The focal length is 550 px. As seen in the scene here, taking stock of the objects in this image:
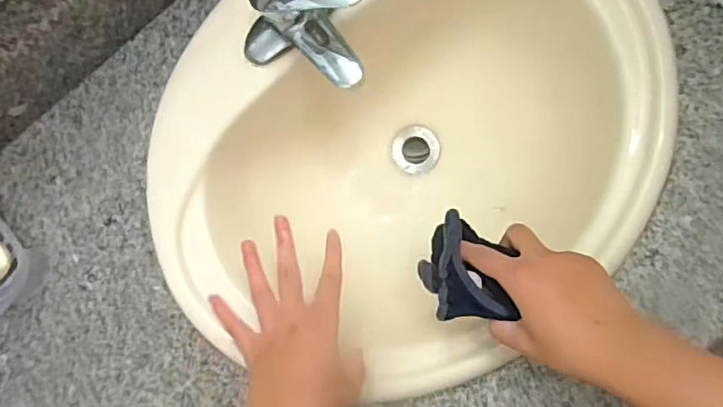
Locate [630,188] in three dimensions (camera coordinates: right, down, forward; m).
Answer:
(0.244, -0.015, 0.481)

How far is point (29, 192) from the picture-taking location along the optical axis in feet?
2.00

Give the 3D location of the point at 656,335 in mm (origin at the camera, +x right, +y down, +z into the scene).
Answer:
(195, 86, 359)

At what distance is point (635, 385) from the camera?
1.153ft

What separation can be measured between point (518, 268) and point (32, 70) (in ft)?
1.58

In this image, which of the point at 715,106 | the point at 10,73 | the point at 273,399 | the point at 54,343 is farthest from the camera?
the point at 54,343

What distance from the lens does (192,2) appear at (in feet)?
1.90

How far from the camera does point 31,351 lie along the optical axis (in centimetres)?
61.2

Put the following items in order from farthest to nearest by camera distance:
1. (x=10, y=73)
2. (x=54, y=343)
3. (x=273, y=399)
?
1. (x=54, y=343)
2. (x=10, y=73)
3. (x=273, y=399)

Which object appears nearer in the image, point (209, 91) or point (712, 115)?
point (712, 115)

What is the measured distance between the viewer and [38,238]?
0.61 metres

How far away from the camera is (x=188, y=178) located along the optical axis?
0.56 m

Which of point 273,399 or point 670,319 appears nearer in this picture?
point 273,399

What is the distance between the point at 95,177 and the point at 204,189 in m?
0.12

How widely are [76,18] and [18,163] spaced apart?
18.9 cm

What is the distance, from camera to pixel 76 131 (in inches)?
23.66

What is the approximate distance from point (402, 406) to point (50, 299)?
0.38 m

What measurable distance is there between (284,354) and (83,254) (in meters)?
0.29

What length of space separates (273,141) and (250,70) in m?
0.08

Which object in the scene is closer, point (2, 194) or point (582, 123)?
point (582, 123)

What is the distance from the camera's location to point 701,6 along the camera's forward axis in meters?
0.47

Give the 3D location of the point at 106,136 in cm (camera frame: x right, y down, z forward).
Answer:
(-26.4, -7.2, 59.3)

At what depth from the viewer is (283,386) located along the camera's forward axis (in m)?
0.41
